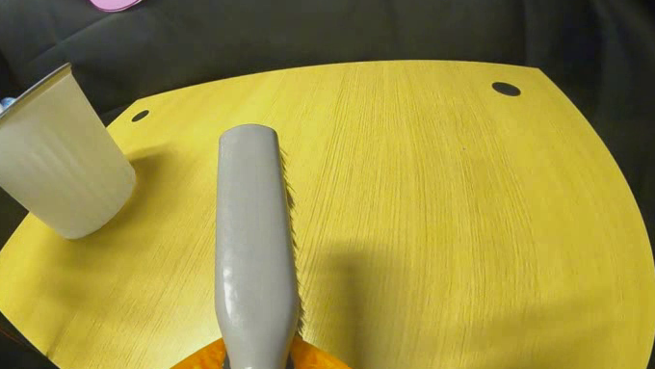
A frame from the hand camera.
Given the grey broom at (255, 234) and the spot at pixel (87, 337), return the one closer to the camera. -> It's the grey broom at (255, 234).
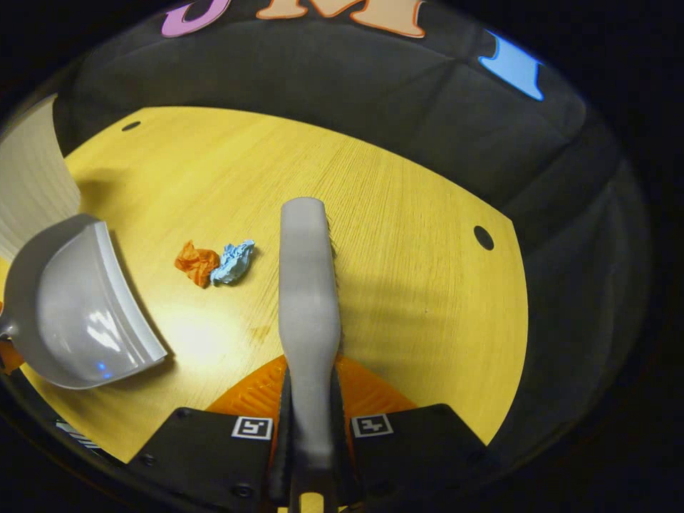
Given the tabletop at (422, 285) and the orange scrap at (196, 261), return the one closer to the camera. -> It's the orange scrap.
